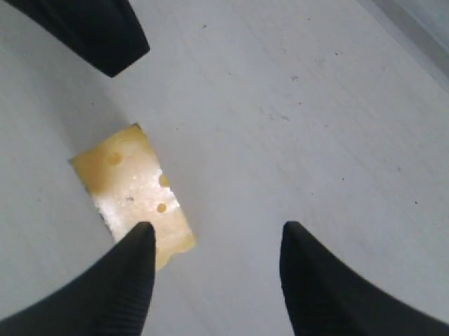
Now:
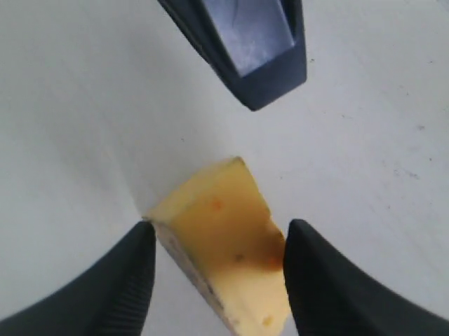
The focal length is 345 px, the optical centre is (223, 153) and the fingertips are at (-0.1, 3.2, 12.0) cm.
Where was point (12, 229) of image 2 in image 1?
out of view
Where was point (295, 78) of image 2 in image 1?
[139, 49]
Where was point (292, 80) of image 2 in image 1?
[136, 50]
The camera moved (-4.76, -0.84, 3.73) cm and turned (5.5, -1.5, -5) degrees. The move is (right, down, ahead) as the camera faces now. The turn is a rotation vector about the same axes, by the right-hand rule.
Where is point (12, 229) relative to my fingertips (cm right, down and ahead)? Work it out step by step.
Match in image 1: out of view, so can't triangulate
Depth: about 13.9 cm
Right of the camera = (x - centre x) * depth / focal length = (12 - 223) * 13.9 / 345 = -8.5 cm
Down from the camera = (y - centre y) * depth / focal length = (229 - 153) * 13.9 / 345 = 3.1 cm
From the fingertips = (right, down, depth) - fingertips = (-8.5, 3.1, 13.9) - (-0.1, 3.2, 12.0) = (-8.4, -0.1, 1.9) cm
Would the fingertips close on that exact spot? no
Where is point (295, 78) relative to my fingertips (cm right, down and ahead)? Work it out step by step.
Match in image 1: (139, 49)
Lens distortion: small
Without the rotation = (139, 49) rotated by (-5.5, 1.5, 5) degrees = (158, 78)
Parallax in x = 158 - 295 = -137 px
Pixels from centre = 158 - 223 = -65 px
Depth = (focal length * move right - pixels from centre * move ahead) / parallax = (345 * (-4.76) - (-65) * 3.73) / (-137) = (-1642.2 - (-242.45)) / (-137) = -1399.75 / (-137) = 10.2 cm
Right of the camera = (x - centre x) * depth / focal length = (295 - 223) * 10.2 / 345 = 2.1 cm
Down from the camera = (y - centre y) * depth / focal length = (78 - 153) * 10.2 / 345 = -2.2 cm
From the fingertips = (right, down, depth) - fingertips = (2.1, -2.2, 10.2) - (-0.1, 3.2, 12.0) = (2.2, -5.4, -1.8) cm
Would the fingertips close on that exact spot? no
